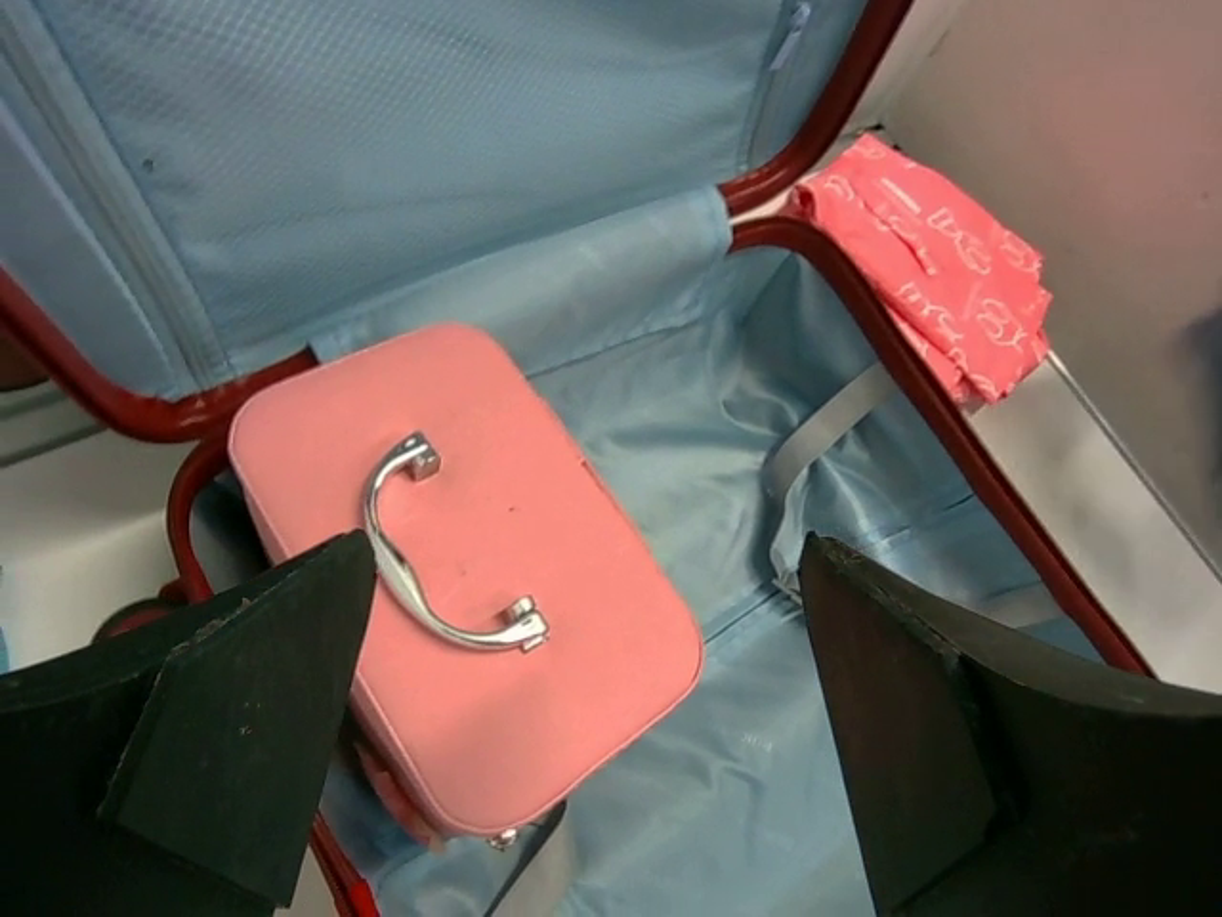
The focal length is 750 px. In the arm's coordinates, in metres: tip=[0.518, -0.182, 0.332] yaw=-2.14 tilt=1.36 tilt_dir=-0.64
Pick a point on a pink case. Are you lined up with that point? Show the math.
Pink case: pixel (461, 595)
Going straight down, the gripper lands at: (490, 686)
Error right in the image ~ -0.012 m
Error up in the image ~ 0.032 m
Image right, in the arm's axes = (cos(yaw), sin(yaw)) = (cos(-2.14), sin(-2.14)) = (-0.539, -0.842)
Image up, in the arm's axes = (-sin(yaw), cos(yaw)) = (0.842, -0.539)
Move = error right * image right + error up * image up = -0.012 * (-0.539, -0.842) + 0.032 * (0.842, -0.539) = (0.033, -0.007) m
Target = tip + move = (0.518, -0.182) + (0.033, -0.007) = (0.551, -0.189) m
Length of the move = sqrt(0.033**2 + (-0.007)**2) = 0.034 m
Lined up (within 0.02 m)? 0.034 >= 0.02, so no
